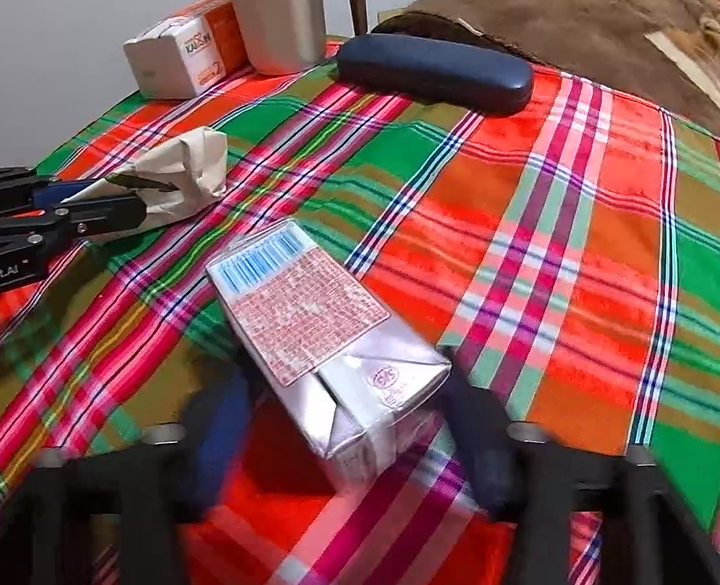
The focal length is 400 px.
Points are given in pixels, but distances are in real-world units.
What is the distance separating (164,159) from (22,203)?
0.085m

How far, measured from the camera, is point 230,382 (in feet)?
0.325

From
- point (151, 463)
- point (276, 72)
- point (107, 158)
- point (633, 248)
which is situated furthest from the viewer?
point (276, 72)

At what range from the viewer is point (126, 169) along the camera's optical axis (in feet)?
0.554

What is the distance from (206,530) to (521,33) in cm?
47.0

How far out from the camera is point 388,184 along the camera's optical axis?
0.204 meters

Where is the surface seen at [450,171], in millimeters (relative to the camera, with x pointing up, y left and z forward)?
(65, -49, 207)

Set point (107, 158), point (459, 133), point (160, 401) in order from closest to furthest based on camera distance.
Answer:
point (160, 401)
point (459, 133)
point (107, 158)

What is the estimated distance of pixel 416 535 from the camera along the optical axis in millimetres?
115

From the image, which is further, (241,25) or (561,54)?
(561,54)

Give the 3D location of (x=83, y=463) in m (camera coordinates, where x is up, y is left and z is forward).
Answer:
(-0.041, 0.062, 0.070)

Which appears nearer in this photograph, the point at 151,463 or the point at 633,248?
the point at 151,463

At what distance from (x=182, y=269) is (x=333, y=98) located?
0.166 meters

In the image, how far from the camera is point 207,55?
0.916 ft

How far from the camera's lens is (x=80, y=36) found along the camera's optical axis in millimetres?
571

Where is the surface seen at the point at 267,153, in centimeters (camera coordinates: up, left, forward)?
(8.4, 5.6, 23.1)

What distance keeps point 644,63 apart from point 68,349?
56.0 centimetres

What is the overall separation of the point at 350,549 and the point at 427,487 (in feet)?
0.109

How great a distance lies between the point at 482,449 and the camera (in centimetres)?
8.3

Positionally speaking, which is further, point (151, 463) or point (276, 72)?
point (276, 72)

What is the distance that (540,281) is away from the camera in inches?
6.48

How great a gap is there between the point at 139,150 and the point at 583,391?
1.015ft

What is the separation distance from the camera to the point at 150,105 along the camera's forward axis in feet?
0.969
